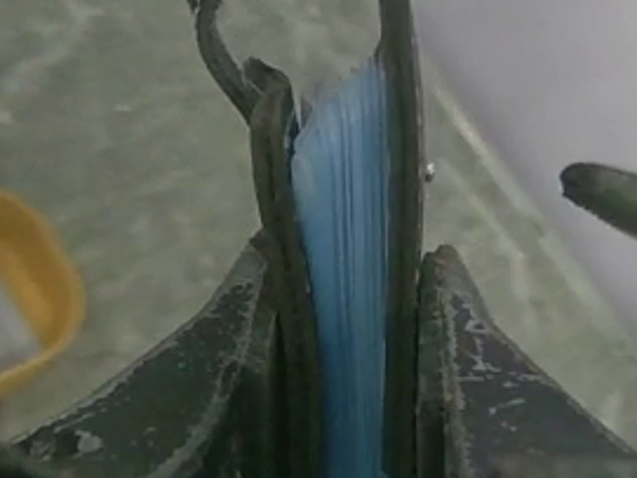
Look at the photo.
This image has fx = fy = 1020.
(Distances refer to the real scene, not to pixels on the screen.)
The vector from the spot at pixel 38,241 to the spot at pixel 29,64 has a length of 14.8 centimeters.
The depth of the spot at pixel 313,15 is 80.2 centimeters.
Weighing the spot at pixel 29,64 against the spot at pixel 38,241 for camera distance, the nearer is the spot at pixel 38,241.
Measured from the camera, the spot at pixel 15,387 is 55.4 centimeters away.
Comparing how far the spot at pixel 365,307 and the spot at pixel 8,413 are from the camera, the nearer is the spot at pixel 365,307.
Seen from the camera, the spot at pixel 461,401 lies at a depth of 8.7 centimeters.
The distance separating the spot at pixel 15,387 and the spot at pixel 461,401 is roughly 50.0 centimeters.
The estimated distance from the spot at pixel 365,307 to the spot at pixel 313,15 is 71.1 centimeters.
